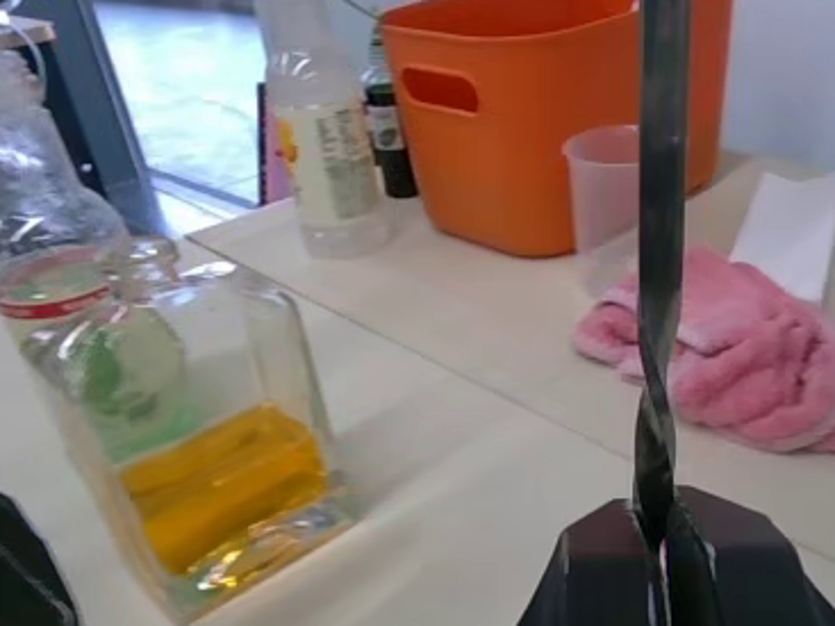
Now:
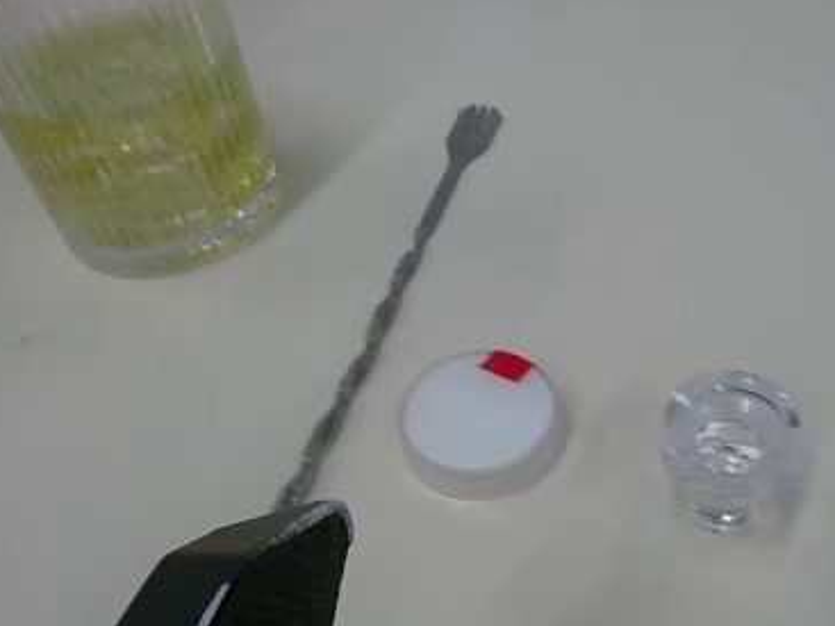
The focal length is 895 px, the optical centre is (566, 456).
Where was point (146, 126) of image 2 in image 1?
out of view
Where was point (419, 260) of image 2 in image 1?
out of view
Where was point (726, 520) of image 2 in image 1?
out of view
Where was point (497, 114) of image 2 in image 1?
out of view
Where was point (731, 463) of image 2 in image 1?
out of view
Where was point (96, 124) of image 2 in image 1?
out of view
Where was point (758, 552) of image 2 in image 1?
out of view
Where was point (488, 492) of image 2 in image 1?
out of view
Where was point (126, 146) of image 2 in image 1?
out of view
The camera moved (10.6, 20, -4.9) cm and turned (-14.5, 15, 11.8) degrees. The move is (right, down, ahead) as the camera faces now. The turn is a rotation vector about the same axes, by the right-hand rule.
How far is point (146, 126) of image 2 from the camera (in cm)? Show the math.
In image 1: out of view, so can't triangulate
Depth by eye: about 23.2 cm
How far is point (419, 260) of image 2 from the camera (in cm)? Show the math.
In image 1: out of view, so can't triangulate
Depth by eye: about 26.6 cm
